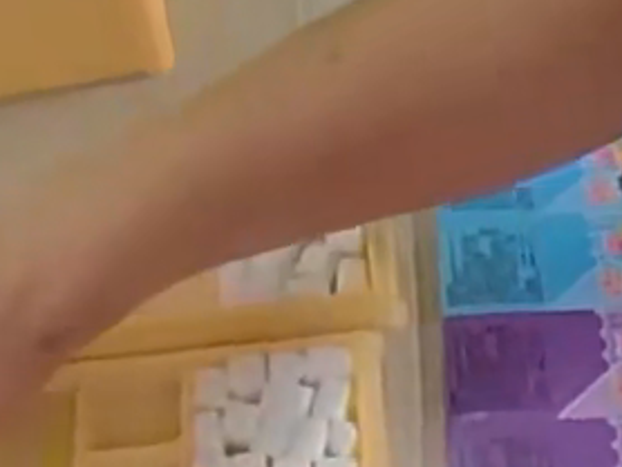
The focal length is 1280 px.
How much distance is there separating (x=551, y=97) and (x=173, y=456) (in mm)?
164

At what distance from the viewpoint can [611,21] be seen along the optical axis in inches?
13.21

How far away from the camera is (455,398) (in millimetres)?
406

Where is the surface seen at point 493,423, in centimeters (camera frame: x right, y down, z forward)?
(5.8, 6.0, 40.0)

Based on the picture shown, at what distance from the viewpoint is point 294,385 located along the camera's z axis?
16.14 inches

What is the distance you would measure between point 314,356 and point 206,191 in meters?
0.09

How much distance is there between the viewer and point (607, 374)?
0.41 m

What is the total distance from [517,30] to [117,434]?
181 millimetres

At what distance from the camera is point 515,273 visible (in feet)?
1.42

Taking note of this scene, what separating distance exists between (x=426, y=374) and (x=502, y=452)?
3.6cm

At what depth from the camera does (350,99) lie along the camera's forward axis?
13.71 inches

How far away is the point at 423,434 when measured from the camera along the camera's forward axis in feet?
1.31

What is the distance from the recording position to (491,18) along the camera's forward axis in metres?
0.34

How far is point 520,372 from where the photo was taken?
411mm

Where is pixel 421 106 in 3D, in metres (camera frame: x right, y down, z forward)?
(0.030, -0.035, 0.345)

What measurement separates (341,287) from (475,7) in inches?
4.92

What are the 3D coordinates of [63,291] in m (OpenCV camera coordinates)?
(-0.066, 0.016, 0.346)
